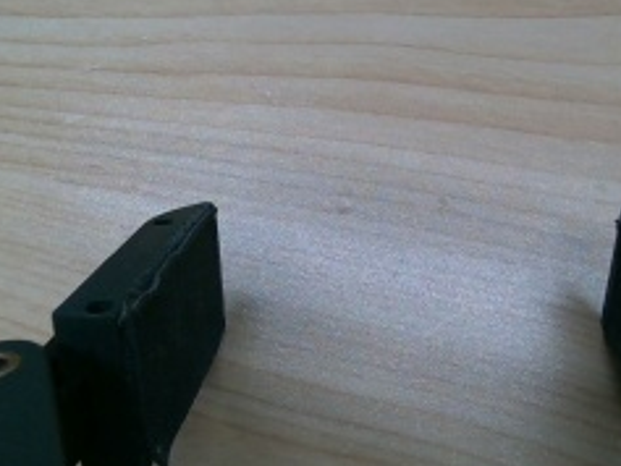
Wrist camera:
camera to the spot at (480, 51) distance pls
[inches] roughly 5.2 inches
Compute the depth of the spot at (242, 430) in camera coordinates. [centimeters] roughly 9.7 centimeters
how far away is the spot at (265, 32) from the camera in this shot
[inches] roughly 5.5 inches
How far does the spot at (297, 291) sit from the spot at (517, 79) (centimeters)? roughly 7.1 centimeters
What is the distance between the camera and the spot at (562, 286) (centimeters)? roughly 10.4 centimeters
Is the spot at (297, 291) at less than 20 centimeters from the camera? yes
